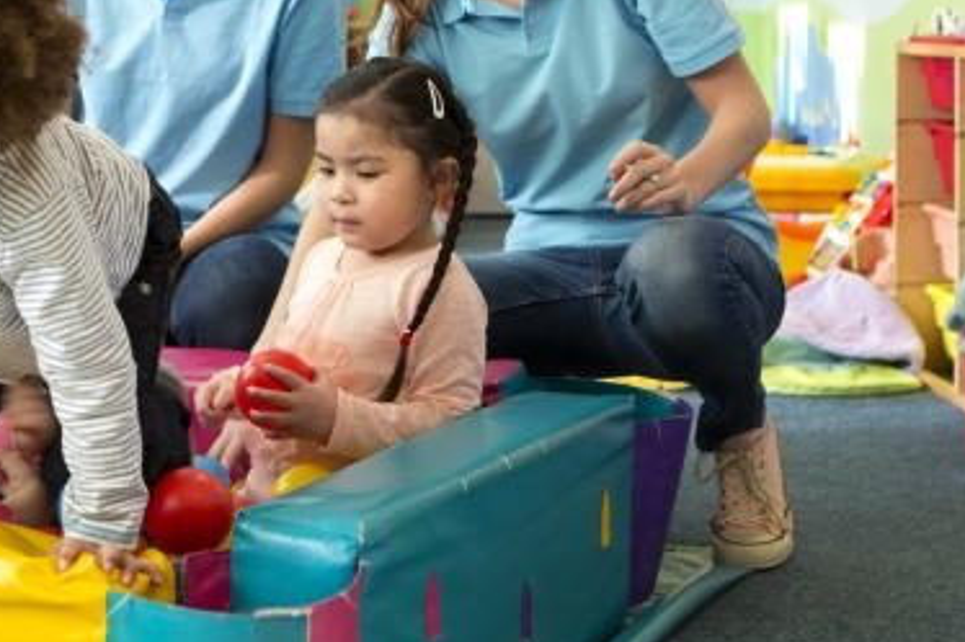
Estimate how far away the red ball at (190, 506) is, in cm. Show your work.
Opposite edges: (146, 511), (235, 511)
Physical size: about 7.0 cm
Size in the image = 235 - 146 = 89 px
Focal length: about 1910 px
Depth = focal length * physical size / size in the image = 1910 * 7.0 / 89 = 150.2 cm
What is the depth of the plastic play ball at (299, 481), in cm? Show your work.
Opposite edges: (272, 491), (332, 467)
Physical size: about 5.8 cm
Size in the image = sqrt((332 - 272)^2 + (491 - 467)^2) = 65 px
Depth = focal length * physical size / size in the image = 1910 * 5.8 / 65 = 170.4 cm
